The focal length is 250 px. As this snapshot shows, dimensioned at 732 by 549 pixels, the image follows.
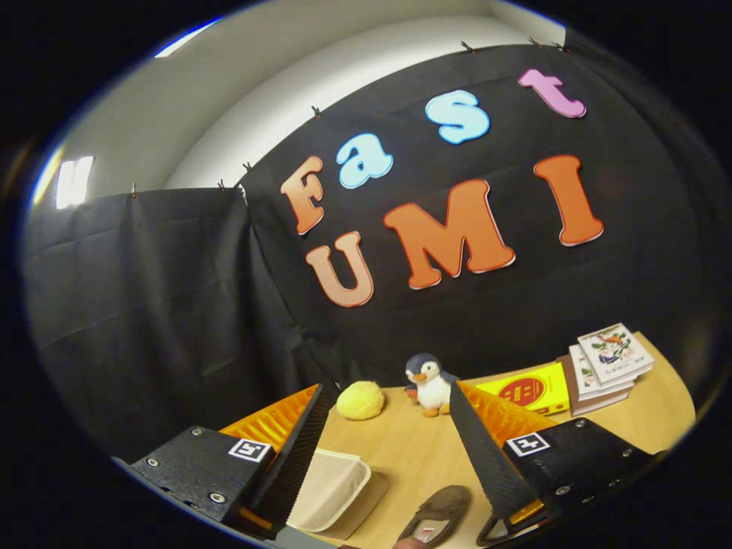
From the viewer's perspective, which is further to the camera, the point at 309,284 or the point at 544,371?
the point at 309,284

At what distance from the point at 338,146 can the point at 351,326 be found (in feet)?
3.02

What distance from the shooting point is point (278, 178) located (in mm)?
1243

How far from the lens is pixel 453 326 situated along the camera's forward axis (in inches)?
31.70

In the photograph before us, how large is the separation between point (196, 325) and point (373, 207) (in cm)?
93.8

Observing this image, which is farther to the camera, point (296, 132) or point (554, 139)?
point (296, 132)

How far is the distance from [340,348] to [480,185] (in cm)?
101.6

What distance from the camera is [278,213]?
127.3 cm

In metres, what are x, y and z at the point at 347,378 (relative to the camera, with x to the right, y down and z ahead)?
(-0.107, 0.628, 1.216)

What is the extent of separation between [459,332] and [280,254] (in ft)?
3.30

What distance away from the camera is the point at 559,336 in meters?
0.59

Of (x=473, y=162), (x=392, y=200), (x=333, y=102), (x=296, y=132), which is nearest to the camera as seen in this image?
(x=473, y=162)

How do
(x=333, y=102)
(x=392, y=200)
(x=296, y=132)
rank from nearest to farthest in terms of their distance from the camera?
(x=392, y=200), (x=333, y=102), (x=296, y=132)

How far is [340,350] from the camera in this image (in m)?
1.19

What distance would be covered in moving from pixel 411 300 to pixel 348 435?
1.912 ft

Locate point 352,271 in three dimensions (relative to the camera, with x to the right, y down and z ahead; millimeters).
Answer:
(-55, -13, 1021)

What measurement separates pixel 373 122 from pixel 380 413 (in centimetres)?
122.9

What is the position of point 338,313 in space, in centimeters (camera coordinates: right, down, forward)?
(-12.6, 20.5, 113.0)

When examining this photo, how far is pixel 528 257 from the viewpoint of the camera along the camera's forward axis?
2.047 ft

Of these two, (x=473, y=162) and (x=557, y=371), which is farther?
(x=473, y=162)

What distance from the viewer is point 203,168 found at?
6.208 feet

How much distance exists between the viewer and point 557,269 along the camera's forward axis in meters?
0.58

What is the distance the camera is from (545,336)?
61.6cm
